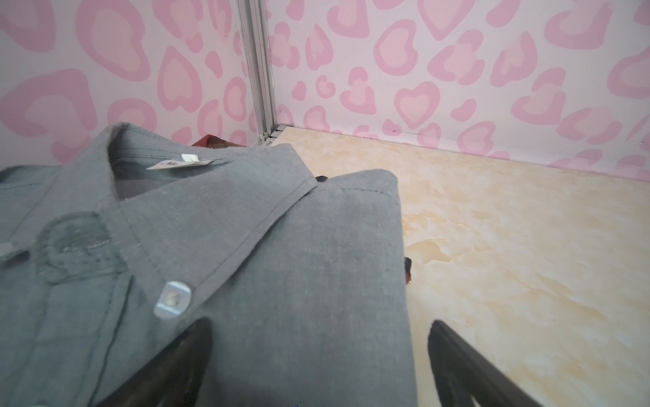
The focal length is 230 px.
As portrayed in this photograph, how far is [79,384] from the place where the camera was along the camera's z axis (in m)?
0.085

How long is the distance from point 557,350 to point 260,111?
51.3 centimetres

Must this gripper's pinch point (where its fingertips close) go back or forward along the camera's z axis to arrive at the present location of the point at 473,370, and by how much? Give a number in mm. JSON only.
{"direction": "back", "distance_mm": 27}

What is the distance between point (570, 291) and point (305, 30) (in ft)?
1.559

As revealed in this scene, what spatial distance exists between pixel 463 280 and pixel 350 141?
10.96 inches

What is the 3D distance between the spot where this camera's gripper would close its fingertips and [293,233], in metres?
0.049

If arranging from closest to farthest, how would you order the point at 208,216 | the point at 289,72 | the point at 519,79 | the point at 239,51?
1. the point at 208,216
2. the point at 519,79
3. the point at 239,51
4. the point at 289,72

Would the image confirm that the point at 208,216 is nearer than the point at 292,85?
Yes

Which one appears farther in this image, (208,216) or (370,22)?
(370,22)

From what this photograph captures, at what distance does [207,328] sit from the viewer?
9.4 centimetres

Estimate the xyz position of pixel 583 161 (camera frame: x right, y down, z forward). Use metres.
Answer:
(0.438, -0.064, 0.373)

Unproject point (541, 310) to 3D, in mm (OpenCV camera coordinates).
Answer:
(200, 88, 202)

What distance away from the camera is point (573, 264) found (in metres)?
0.235

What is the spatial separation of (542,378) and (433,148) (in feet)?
1.152

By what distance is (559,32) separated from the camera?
0.301 meters

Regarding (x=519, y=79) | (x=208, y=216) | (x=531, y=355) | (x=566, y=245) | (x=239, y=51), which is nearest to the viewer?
(x=208, y=216)

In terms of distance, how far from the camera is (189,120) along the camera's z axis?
1.097ft

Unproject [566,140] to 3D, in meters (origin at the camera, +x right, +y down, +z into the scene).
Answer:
(0.401, -0.095, 0.364)

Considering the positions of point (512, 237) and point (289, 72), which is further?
point (289, 72)

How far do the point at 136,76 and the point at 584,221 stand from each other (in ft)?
1.819

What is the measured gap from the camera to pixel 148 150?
168 millimetres

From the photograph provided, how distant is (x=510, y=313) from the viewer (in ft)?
0.655

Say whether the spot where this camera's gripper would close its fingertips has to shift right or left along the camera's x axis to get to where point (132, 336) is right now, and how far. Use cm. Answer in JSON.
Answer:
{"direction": "left", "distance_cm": 7.6}

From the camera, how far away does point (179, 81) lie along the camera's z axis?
30.7 cm

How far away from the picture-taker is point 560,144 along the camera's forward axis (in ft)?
1.215

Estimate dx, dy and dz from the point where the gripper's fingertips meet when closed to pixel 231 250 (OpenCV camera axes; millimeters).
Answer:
(-39, -30, 12)

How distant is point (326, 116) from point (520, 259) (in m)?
0.374
